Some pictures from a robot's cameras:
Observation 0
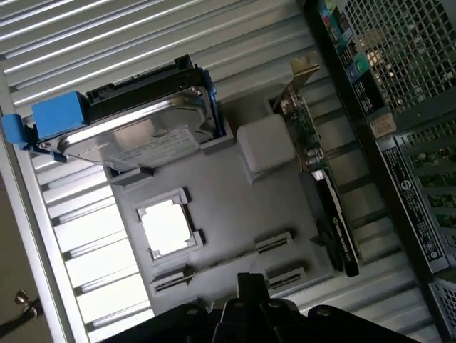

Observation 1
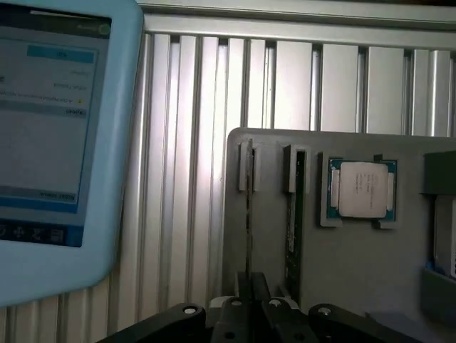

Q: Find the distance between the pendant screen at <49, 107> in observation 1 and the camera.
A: 19.8 cm
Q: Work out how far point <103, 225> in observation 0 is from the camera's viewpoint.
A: 30.4 cm
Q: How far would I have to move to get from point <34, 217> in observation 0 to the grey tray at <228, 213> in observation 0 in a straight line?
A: 22.0 cm
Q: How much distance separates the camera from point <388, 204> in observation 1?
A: 21.4 cm
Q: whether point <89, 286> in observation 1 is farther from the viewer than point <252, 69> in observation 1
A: No
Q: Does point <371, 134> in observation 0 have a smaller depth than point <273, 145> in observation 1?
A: No
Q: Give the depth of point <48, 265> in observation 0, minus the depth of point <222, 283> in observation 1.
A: 8.4 cm
